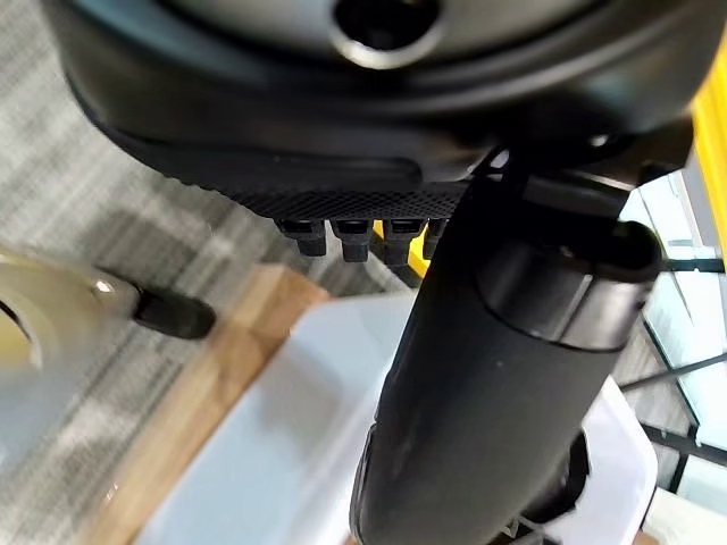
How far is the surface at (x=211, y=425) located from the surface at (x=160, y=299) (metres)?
0.220 metres
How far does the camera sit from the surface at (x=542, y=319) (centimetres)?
6.5 centimetres
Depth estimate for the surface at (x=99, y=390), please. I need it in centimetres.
51.8 centimetres
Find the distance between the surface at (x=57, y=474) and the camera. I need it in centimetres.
50.2 centimetres
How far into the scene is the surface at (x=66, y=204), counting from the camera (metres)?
0.487 metres
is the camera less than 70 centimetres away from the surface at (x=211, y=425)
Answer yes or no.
Yes
